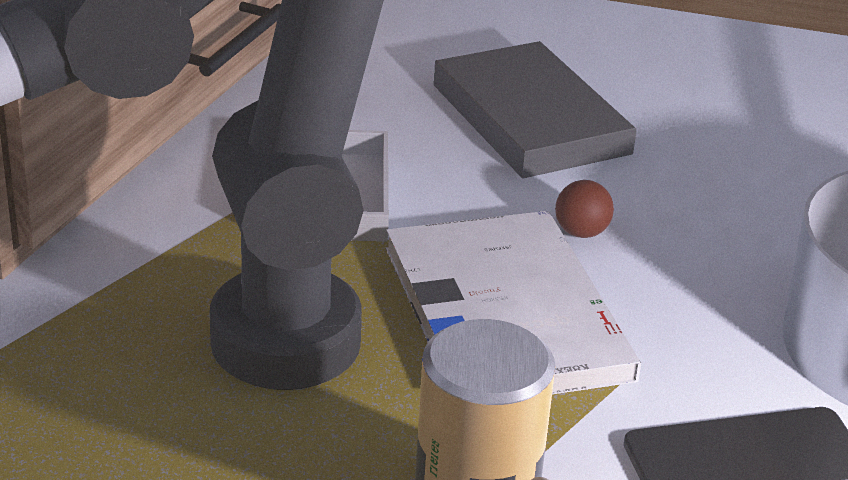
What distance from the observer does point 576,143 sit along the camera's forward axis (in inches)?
49.88

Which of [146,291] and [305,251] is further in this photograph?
[146,291]

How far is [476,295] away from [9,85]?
346 millimetres

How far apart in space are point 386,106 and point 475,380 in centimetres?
50.2

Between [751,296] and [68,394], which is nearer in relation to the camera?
[68,394]

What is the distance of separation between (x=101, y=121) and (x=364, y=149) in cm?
21.5

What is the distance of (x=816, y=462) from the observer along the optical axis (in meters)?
0.995

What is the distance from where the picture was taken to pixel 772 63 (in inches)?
56.79

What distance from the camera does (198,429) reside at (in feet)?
3.292

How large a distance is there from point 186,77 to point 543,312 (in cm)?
35.8

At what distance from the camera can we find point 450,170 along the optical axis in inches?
49.91

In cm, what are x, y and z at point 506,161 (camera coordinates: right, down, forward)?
(6.5, -6.2, 128.0)

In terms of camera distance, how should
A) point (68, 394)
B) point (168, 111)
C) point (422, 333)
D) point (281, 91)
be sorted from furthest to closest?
point (168, 111) → point (422, 333) → point (68, 394) → point (281, 91)

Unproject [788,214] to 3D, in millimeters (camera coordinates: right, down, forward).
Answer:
(278, -19, 1240)

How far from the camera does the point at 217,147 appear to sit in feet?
3.327

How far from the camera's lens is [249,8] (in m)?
1.303

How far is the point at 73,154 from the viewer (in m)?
1.139
